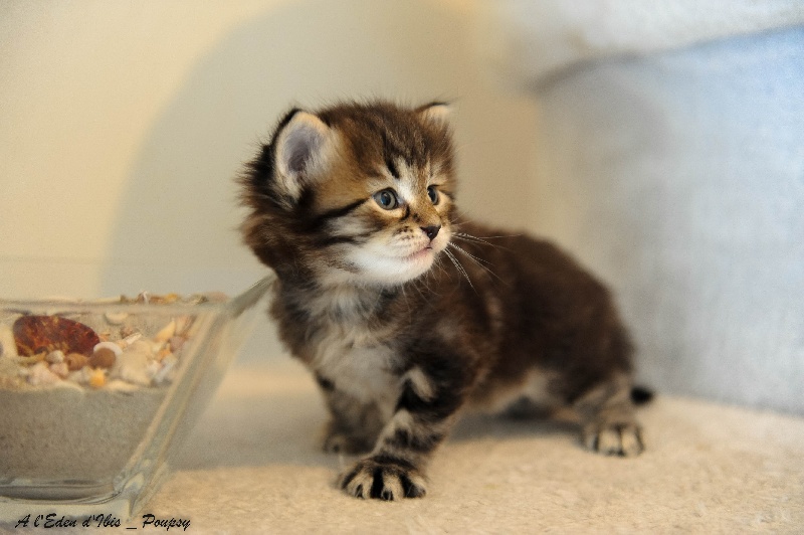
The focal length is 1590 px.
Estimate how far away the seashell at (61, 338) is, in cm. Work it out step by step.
Opposite edges: (13, 335), (97, 334)
Actual span ≈ 2.3 cm
Span in pixels = √((97 - 13)² + (335 - 334)²) = 84 px
Distance from the camera = focal length · actual span / span in pixels = 1590 · 2.3 / 84 = 43.5 cm
